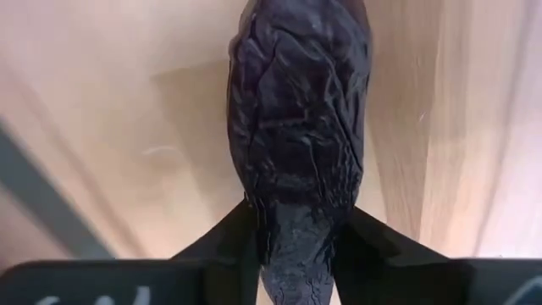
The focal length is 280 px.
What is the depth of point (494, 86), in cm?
9.1
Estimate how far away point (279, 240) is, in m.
0.08
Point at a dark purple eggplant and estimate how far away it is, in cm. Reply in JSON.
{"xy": [298, 119], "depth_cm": 7.0}
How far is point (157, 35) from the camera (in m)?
0.09
